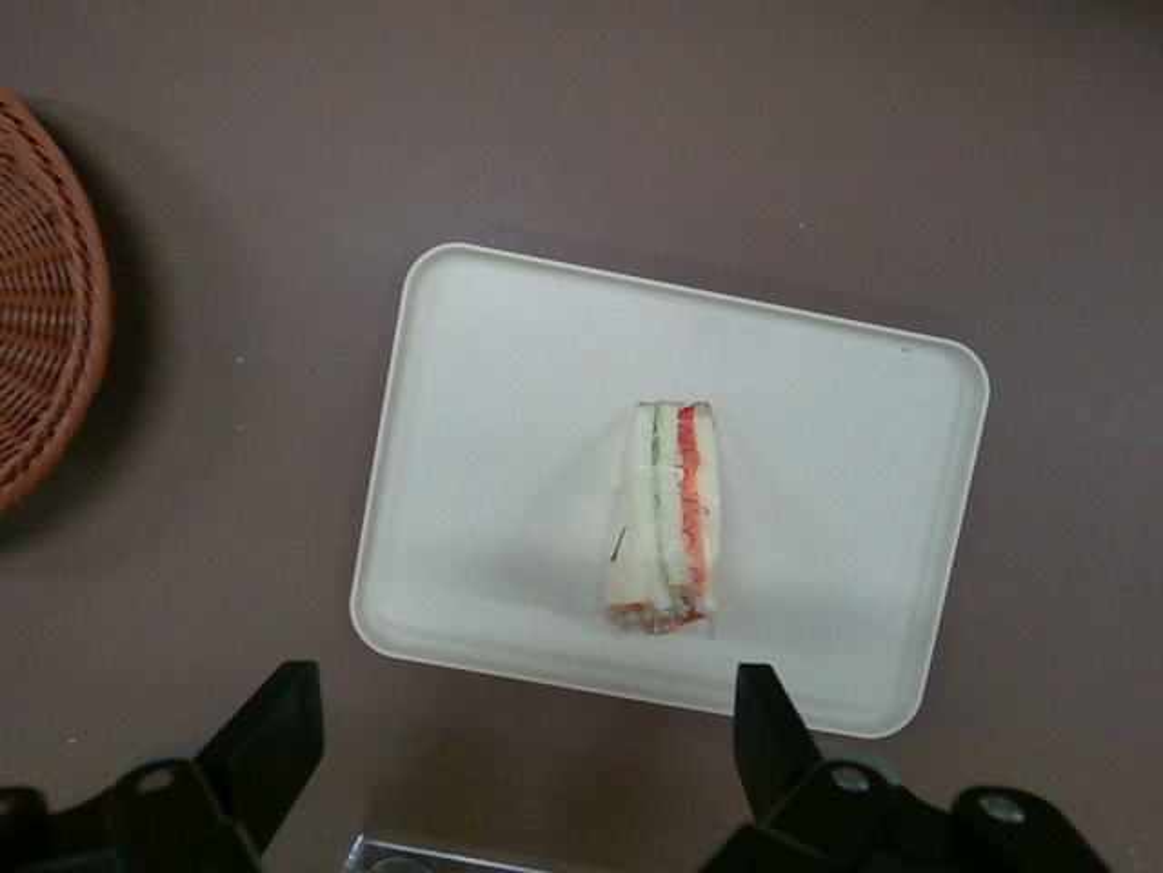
From the viewpoint of this photo, the woven basket is 426 mm away.
The depth of the sandwich is 433 mm.
The overall length of the sandwich works out to 148 mm.
The width across the sandwich works out to 68 mm.
In real life, the cream tray is about 384 mm long.
From the image, the width of the cream tray is estimated at 267 mm.
The range from the camera to the cream tray is 448 mm.
